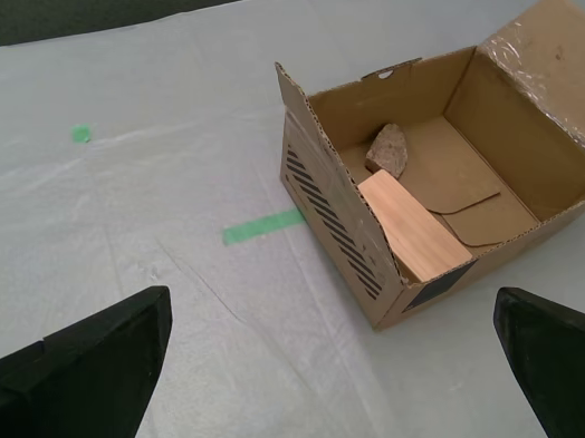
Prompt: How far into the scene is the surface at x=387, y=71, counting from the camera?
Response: about 43.1 centimetres

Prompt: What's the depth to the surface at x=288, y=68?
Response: about 57.1 centimetres

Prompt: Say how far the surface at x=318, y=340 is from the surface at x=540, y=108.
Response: about 30.2 centimetres

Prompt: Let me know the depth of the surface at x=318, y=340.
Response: about 39.0 centimetres

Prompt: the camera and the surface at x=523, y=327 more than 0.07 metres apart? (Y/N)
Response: Y

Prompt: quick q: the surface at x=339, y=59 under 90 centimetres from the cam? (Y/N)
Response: Y

